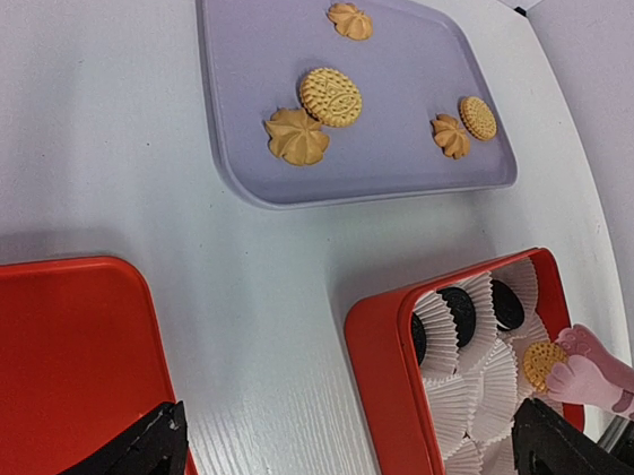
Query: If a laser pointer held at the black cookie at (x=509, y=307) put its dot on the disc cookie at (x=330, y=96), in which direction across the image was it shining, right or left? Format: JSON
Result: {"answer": "left"}
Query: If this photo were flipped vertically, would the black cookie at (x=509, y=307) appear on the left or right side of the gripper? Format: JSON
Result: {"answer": "right"}
